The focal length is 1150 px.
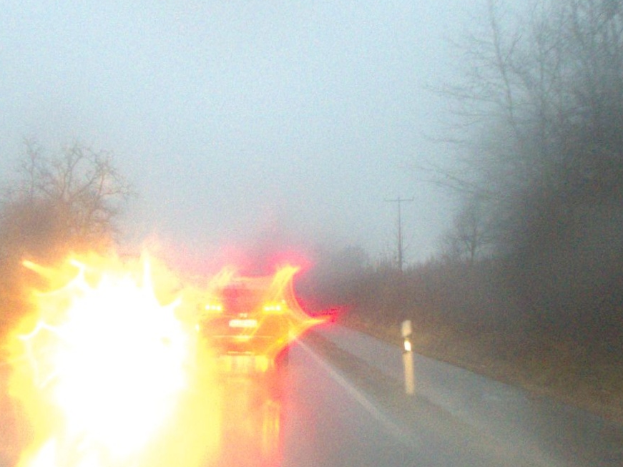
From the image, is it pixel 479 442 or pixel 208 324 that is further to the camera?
pixel 208 324

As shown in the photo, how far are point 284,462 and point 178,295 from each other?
3420 millimetres

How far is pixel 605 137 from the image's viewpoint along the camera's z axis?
30.5m

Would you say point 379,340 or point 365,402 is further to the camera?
point 379,340

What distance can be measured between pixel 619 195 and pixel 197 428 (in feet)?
36.1

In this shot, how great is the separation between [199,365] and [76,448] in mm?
9789

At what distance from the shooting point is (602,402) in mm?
17193

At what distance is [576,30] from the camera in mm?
32368

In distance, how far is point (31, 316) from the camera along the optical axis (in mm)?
48400

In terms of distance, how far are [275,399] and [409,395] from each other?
171 inches

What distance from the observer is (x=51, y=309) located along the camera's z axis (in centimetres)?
5144

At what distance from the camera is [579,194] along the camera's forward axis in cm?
3029

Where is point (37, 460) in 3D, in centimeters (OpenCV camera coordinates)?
(-225, 178, 934)

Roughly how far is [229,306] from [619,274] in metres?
13.3

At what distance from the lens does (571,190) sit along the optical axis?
1192 inches

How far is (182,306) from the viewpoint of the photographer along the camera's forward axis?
20.7 m

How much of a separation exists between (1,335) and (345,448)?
106 feet

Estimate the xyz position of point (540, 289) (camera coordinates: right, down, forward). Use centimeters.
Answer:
(918, 218, 4671)

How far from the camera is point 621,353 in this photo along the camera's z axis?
68.9 ft

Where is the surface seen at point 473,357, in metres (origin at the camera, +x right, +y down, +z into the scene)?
(3.78, 2.76, 26.98)

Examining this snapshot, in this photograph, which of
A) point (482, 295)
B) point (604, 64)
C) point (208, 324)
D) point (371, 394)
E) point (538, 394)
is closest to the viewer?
point (371, 394)

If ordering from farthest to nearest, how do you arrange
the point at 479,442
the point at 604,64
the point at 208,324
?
1. the point at 604,64
2. the point at 208,324
3. the point at 479,442

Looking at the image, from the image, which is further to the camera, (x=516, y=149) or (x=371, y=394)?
(x=516, y=149)
